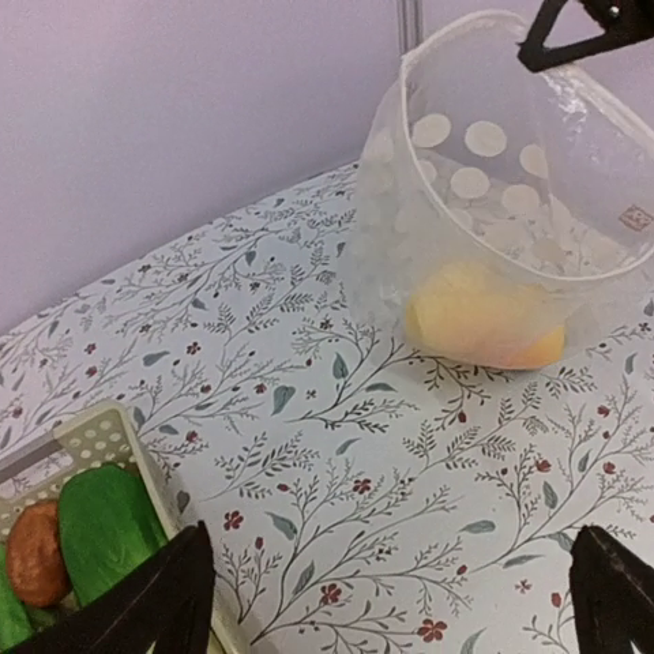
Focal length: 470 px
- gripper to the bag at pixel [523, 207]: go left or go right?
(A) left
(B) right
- B
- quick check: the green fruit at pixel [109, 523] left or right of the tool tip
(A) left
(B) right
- A
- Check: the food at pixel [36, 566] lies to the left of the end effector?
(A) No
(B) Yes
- B
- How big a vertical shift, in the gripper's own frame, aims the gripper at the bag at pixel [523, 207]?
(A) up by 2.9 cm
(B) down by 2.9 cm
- A
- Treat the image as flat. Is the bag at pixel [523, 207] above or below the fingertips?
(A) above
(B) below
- A
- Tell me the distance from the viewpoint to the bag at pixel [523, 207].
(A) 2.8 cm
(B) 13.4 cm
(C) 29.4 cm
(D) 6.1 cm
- C
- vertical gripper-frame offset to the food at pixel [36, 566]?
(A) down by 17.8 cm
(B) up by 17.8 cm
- A
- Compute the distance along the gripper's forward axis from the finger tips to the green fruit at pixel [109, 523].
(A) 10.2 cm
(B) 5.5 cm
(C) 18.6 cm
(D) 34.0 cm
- A
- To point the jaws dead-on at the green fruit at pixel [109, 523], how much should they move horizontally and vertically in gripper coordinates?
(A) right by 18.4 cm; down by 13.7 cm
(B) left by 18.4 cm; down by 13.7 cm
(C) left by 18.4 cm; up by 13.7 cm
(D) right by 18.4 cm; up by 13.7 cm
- B
